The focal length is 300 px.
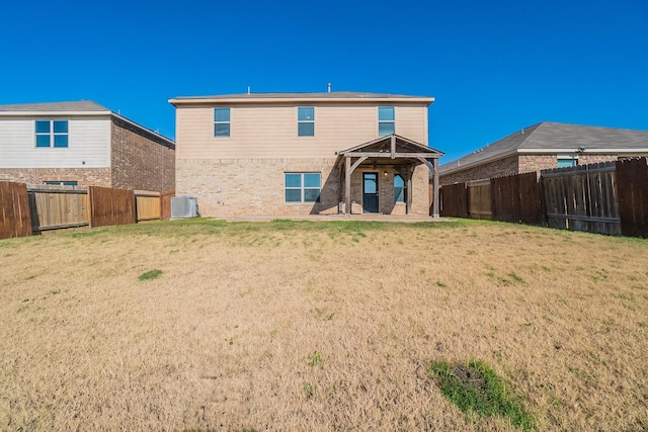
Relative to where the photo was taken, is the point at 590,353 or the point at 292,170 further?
the point at 292,170

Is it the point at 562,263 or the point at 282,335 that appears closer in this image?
the point at 282,335

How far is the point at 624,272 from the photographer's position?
4289mm

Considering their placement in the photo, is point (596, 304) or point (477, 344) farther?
point (596, 304)

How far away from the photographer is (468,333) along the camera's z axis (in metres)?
2.74

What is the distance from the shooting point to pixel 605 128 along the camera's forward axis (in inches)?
709

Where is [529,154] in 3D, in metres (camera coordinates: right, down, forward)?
(10.30, -3.10, 15.28)

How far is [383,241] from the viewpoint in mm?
6934

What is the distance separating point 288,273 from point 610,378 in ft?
11.7

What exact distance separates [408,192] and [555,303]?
41.9ft

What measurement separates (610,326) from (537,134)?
17.7m

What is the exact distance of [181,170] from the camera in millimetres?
15539

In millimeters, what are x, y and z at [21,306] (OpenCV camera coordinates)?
(-3479, 1037, 3502)

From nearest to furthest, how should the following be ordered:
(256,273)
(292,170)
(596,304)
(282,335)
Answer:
(282,335) → (596,304) → (256,273) → (292,170)

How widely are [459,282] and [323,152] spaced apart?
40.6ft

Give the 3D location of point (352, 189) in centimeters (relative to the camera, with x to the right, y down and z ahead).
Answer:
(149, -136, 1567)

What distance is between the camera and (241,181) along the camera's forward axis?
15.6 metres

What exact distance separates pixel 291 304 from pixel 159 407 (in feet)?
5.68

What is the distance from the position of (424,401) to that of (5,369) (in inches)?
119

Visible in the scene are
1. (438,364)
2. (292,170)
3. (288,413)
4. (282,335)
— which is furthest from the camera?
(292,170)

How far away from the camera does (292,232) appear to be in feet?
27.4

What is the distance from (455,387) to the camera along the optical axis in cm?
201

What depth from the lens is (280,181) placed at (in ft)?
51.2
